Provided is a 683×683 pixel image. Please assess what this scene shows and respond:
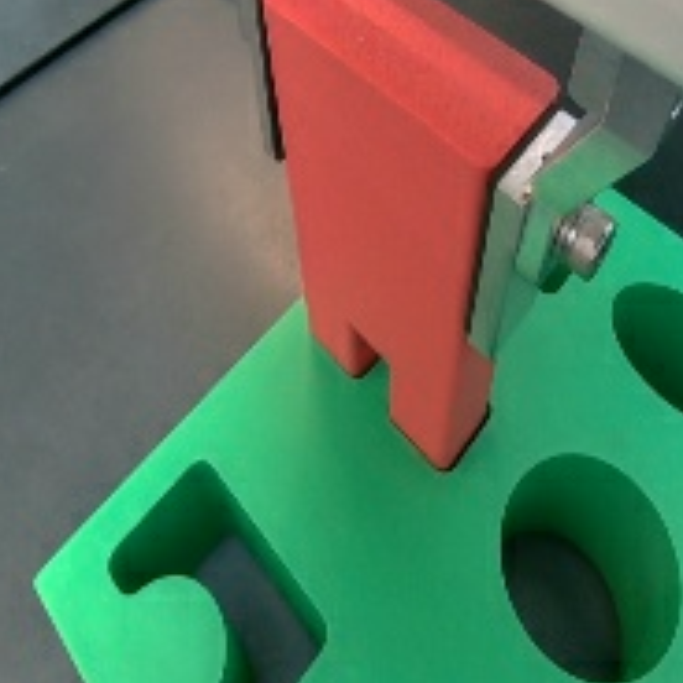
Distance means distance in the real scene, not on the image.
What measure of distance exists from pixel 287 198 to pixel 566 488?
0.183 metres

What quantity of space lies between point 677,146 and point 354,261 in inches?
8.38

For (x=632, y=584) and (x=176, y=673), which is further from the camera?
(x=632, y=584)

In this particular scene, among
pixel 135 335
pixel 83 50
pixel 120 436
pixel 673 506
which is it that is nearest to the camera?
pixel 673 506

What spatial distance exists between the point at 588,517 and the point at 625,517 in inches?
0.63

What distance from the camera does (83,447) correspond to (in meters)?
0.252

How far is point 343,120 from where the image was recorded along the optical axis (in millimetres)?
124

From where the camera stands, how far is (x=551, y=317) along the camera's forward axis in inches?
8.25

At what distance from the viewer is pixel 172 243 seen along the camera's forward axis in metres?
0.302

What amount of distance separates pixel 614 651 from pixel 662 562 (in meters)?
0.043

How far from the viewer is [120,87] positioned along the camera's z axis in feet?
1.185

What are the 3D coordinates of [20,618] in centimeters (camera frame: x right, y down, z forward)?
(-12.2, 7.9, 22.2)

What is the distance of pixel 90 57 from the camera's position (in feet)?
1.234

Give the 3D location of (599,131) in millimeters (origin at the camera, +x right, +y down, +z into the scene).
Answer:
(41, -25, 90)

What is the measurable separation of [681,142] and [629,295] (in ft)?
0.337

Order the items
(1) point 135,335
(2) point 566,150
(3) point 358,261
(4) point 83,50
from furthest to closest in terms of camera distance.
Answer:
(4) point 83,50, (1) point 135,335, (3) point 358,261, (2) point 566,150

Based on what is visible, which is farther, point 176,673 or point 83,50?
point 83,50

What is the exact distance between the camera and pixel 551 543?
22.3 cm

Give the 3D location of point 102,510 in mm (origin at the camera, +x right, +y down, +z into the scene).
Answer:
(-76, 40, 186)

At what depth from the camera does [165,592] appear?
0.174 m

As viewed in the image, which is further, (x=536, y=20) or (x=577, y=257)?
(x=536, y=20)

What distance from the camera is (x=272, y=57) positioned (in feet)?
0.433

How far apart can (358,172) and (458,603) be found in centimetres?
9.8
